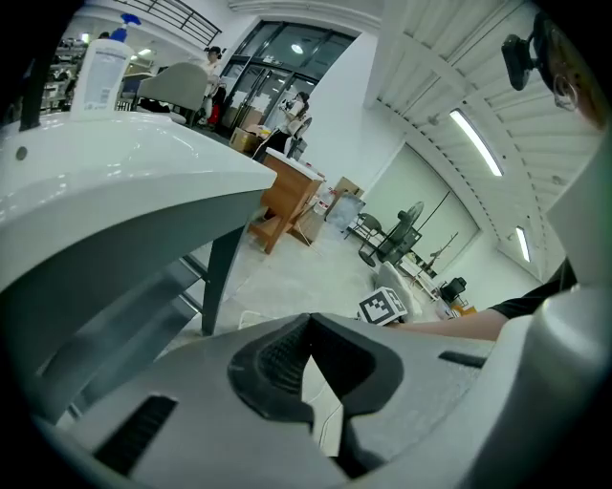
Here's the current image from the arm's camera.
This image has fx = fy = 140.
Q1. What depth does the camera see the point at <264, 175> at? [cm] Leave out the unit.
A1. 20.7

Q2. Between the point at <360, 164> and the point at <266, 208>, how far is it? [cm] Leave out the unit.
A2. 248.0

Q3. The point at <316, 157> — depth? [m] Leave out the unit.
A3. 2.995

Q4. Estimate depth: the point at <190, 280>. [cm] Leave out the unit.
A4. 34.2

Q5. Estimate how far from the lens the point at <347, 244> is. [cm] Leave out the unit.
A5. 266.3

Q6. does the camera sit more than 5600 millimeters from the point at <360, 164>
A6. no

